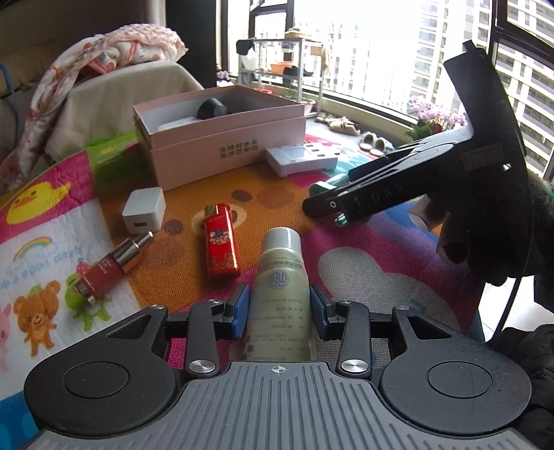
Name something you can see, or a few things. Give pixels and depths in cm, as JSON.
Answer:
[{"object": "white charger cube", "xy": [143, 209], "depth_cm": 20.4}, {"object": "red nail-polish bottle", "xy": [110, 262], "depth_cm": 15.9}, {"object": "red lighter", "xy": [220, 242], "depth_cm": 19.2}, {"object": "cream bottle", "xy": [281, 287], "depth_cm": 12.8}, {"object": "bright cartoon-print table", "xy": [381, 262], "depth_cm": 19.5}, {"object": "pink box", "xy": [221, 145], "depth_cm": 27.2}]

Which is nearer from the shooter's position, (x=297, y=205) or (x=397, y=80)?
(x=297, y=205)

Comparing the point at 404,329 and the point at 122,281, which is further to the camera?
the point at 122,281

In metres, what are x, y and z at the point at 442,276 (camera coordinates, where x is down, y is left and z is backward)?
(0.040, -0.137, -0.182)

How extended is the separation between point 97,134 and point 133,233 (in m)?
0.348

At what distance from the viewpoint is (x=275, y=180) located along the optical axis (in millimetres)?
286

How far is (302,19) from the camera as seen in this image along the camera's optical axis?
79.32 inches

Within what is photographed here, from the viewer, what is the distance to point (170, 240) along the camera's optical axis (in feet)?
0.680

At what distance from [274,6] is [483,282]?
3.106 metres

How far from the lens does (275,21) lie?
2231mm

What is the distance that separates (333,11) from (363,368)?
282.3 cm

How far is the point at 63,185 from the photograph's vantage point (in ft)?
0.925

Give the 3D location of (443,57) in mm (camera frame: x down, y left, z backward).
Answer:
(-1457, -1403, -1499)

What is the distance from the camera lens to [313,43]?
1809mm

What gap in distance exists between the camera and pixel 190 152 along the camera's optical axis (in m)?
0.255

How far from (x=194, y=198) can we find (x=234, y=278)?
114 millimetres

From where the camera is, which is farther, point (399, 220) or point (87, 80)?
point (87, 80)

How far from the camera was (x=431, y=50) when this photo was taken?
1.535m
